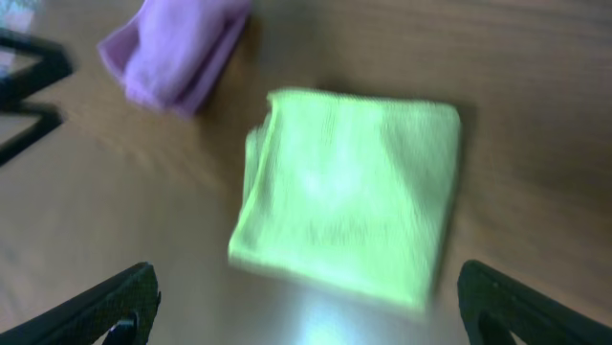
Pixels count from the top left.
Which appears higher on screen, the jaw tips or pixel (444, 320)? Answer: The jaw tips.
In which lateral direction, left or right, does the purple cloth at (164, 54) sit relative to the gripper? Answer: Left.
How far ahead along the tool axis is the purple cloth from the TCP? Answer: 26.9 cm.
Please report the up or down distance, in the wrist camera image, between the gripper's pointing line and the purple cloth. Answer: Up by 4.9 cm.
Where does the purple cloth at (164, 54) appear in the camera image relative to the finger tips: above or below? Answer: Above.
